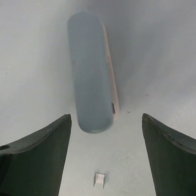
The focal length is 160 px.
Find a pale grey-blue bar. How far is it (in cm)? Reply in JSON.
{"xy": [91, 93], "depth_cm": 12.8}
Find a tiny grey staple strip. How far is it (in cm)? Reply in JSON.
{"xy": [99, 179], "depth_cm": 19.7}
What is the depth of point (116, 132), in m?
0.18
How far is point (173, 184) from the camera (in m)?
0.08
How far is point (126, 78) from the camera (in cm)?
16.9
